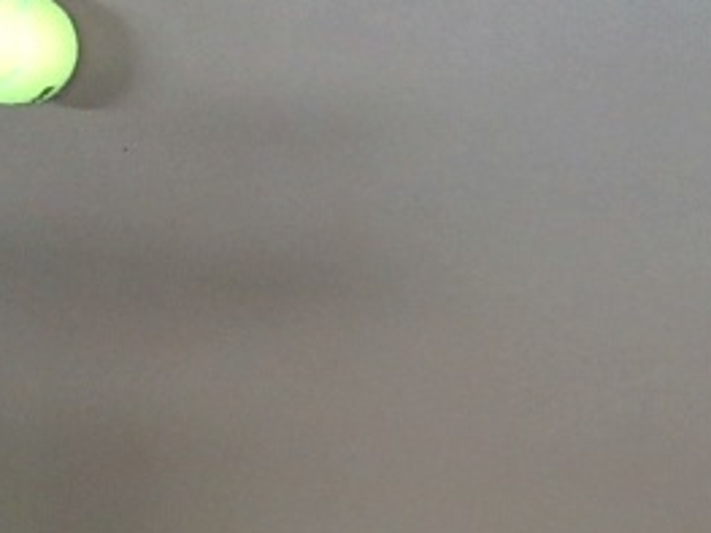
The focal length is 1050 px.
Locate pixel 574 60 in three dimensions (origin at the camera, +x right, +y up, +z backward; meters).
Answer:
(0.130, 0.122, -0.611)

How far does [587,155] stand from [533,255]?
71 mm

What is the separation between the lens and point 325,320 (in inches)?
26.38

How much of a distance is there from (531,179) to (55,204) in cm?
29.6

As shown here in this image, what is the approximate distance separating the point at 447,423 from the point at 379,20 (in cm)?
26.1

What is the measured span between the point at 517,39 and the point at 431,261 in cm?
14.6

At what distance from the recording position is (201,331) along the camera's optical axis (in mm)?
679

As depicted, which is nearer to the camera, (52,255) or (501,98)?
(501,98)

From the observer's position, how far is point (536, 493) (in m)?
0.694

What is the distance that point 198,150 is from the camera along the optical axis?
0.644 meters

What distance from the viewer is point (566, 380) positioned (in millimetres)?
669

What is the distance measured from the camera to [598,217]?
637 millimetres

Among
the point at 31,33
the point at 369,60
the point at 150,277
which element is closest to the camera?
the point at 31,33

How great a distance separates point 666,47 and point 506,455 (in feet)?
0.916

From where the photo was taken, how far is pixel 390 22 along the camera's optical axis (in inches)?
24.13

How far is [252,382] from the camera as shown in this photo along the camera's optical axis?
27.03 inches

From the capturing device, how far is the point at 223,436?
2.294 feet

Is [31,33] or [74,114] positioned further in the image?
[74,114]

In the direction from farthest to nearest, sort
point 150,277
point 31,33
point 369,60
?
1. point 150,277
2. point 369,60
3. point 31,33

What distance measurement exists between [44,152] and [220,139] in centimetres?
11.0

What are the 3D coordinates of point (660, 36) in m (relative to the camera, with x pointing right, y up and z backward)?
(0.181, 0.136, -0.602)

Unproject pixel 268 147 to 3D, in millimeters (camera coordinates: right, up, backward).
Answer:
(-52, 73, -640)
